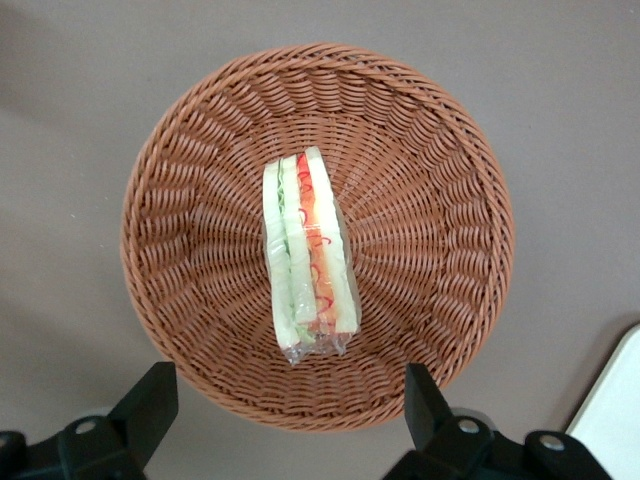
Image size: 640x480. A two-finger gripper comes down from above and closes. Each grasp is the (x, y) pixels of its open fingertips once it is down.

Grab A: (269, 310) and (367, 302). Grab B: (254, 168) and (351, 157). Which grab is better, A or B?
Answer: A

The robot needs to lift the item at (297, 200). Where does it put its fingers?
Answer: [[256, 292], [368, 245]]

